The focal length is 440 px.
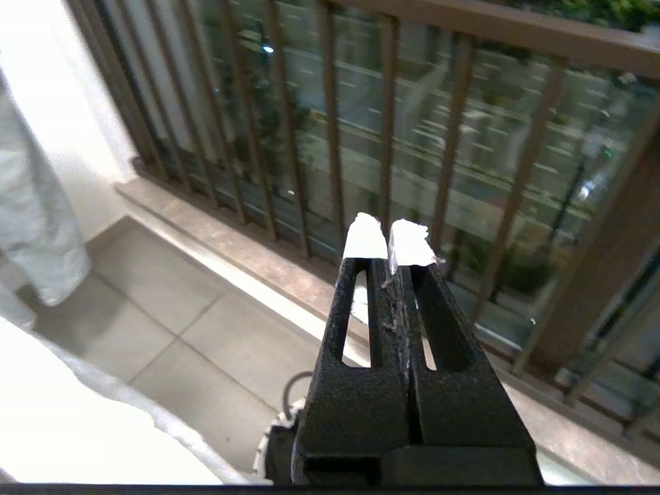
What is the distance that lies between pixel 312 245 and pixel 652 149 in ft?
2.848

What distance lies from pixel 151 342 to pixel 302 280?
592mm

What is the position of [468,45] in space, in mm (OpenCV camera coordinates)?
(201, -293, 636)

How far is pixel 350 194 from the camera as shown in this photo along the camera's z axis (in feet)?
3.471

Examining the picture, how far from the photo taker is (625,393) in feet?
2.803

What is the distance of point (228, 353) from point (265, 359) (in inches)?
4.75

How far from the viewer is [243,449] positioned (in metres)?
1.206

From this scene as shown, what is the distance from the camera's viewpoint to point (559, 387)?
93.3 centimetres

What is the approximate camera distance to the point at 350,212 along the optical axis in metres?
1.089

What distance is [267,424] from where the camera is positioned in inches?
48.82

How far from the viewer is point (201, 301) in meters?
1.559

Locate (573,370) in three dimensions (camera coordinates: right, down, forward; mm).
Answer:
(505, 256, 898)

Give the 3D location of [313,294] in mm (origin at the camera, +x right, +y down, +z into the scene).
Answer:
(-46, 129, 1223)

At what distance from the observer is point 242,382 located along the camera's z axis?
1.334m

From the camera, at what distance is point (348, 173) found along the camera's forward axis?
3.324ft

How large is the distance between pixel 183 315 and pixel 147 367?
19.9 centimetres
